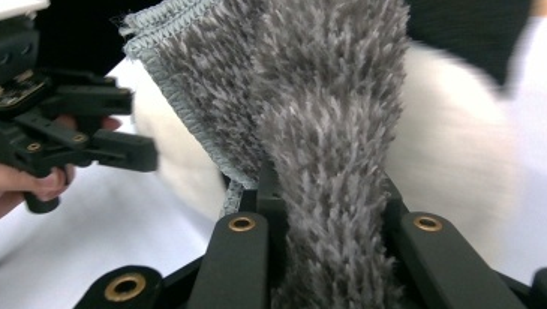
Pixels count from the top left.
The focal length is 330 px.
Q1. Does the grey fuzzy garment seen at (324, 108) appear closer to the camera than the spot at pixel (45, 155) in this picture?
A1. Yes.

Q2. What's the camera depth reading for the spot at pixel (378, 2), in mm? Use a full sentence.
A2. The spot at pixel (378, 2) has a depth from the camera of 78 millimetres.

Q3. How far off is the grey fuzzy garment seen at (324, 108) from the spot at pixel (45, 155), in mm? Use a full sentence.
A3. The distance separating the spot at pixel (45, 155) and the grey fuzzy garment seen at (324, 108) is roughly 195 millimetres.

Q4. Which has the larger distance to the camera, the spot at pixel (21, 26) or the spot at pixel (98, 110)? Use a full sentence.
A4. Between the spot at pixel (21, 26) and the spot at pixel (98, 110), the more distant from the lens is the spot at pixel (98, 110).

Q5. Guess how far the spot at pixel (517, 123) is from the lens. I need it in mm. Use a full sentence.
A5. The distance between the lens and the spot at pixel (517, 123) is 218 millimetres.

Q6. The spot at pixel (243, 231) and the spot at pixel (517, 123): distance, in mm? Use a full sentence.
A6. distance from the spot at pixel (243, 231) to the spot at pixel (517, 123) is roughly 232 millimetres

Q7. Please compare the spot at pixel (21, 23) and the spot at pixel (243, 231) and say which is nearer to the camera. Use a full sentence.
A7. When the spot at pixel (21, 23) and the spot at pixel (243, 231) are compared by distance to the camera, the closer is the spot at pixel (243, 231).

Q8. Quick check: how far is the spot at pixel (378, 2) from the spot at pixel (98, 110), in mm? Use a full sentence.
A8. The Euclidean distance from the spot at pixel (378, 2) to the spot at pixel (98, 110) measures 226 millimetres.

